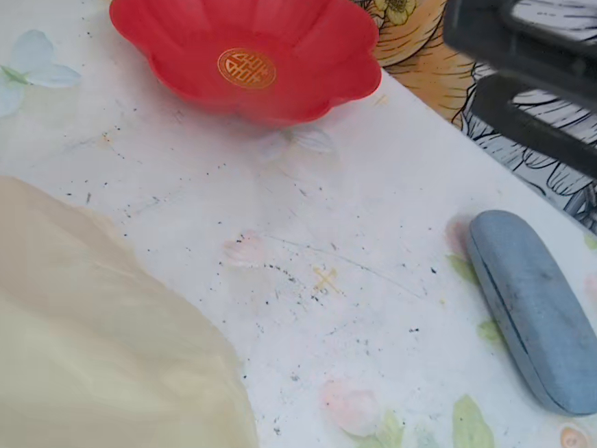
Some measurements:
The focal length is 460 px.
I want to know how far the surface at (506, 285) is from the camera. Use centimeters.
That's 36.1cm.
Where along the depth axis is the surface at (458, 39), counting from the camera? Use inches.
Approximately 4.6in.
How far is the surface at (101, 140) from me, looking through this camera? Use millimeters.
Its depth is about 380mm.
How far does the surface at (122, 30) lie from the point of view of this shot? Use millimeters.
Looks like 389mm.
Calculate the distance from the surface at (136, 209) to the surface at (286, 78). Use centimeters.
It comes to 21.7cm.
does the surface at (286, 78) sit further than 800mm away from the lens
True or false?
False.
